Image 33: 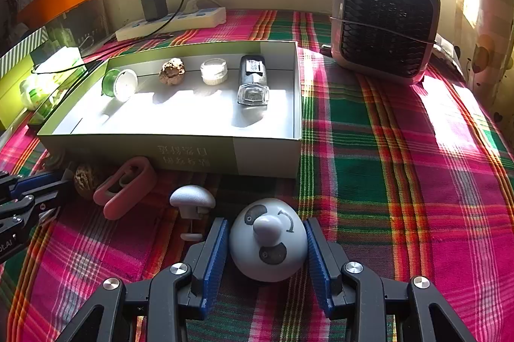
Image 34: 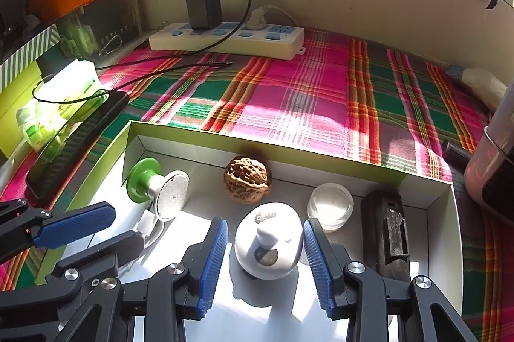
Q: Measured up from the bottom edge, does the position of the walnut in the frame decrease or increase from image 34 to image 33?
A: increase
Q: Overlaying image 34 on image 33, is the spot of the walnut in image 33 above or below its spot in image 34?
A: above
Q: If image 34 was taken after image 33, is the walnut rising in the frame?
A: no
